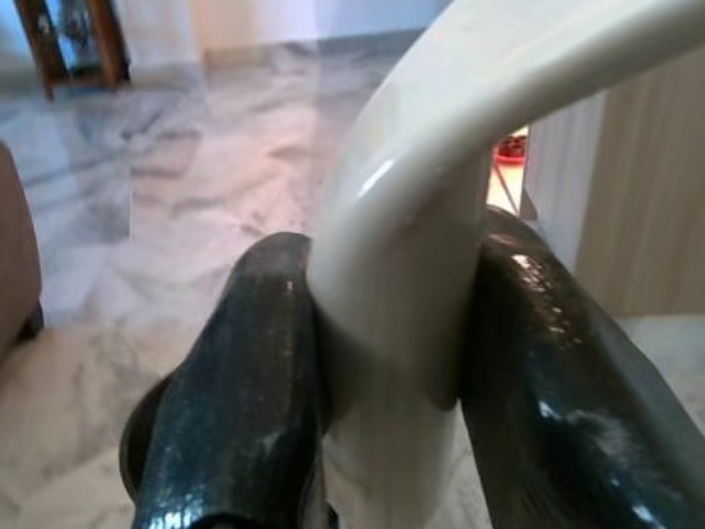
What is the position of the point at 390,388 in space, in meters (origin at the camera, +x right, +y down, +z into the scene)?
(0.005, 0.016, 0.079)

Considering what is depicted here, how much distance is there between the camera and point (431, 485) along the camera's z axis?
0.366 ft

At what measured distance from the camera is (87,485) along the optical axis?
3.197 feet

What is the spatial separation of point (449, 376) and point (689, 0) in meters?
0.050

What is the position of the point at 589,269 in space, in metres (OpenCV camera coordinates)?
(0.425, 0.008, 1.146)

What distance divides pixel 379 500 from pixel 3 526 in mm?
1056

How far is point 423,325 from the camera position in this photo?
72mm

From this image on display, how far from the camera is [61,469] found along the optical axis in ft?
3.287

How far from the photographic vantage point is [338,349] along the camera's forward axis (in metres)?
0.076

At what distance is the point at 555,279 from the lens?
0.072 meters

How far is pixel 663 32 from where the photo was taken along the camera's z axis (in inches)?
2.72

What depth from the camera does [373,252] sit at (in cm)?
6.6

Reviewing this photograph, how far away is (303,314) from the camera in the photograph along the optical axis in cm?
7.0

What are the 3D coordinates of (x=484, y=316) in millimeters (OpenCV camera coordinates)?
(15, 6, 73)

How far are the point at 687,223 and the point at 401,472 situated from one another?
1.138 m
